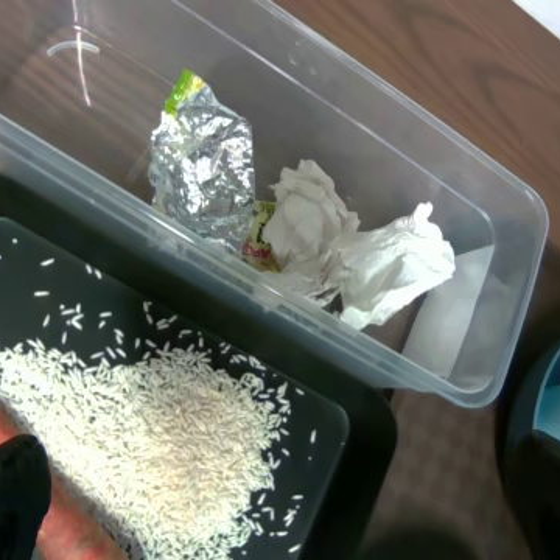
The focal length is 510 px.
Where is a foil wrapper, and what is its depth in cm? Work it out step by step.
Location: (203, 137)
Opposite edges: (154, 132), (254, 182)
Size in pixels = √((254 - 154)² + (182 - 132)²) = 112 px
True size ≈ 6.3 cm
Distance = focal length × true size / size in pixels = 510 × 6.3 / 112 = 28.7 cm
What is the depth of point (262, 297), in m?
0.22
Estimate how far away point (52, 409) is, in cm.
26.1
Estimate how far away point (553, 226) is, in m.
0.41
